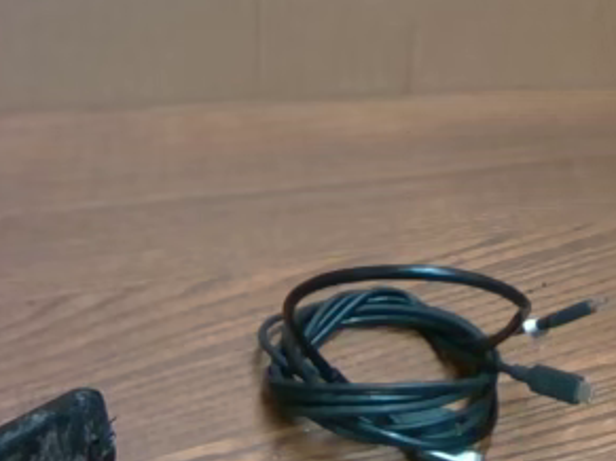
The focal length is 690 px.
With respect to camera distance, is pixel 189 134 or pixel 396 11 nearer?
pixel 189 134

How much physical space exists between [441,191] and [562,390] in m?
0.24

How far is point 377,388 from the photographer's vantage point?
11.43 inches

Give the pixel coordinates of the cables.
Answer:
(392, 369)

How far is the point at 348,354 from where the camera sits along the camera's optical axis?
361 mm

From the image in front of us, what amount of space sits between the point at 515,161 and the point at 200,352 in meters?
0.31

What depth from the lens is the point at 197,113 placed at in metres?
0.61

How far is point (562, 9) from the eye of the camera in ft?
2.17

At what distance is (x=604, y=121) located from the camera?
636mm

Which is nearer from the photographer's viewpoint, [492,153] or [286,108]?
[492,153]

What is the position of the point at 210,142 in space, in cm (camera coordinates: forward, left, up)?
(56.3, 7.3, 6.9)

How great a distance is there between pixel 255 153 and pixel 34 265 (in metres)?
0.18

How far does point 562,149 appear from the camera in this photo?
575 millimetres

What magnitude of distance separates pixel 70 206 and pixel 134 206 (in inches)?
1.49

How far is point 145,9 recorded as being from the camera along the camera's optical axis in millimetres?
573

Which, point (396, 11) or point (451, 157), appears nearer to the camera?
point (451, 157)

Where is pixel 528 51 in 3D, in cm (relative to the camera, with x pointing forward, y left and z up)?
(67.6, -22.5, 18.5)

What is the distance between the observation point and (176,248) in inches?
17.36
